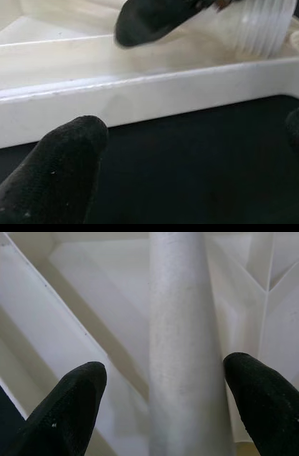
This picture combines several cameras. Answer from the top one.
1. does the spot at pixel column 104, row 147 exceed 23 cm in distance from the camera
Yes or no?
no
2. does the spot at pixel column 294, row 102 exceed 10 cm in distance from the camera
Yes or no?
yes
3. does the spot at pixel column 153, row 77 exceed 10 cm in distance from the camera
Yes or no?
yes
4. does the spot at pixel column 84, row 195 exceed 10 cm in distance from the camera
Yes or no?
no
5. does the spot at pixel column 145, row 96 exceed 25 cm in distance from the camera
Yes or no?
no
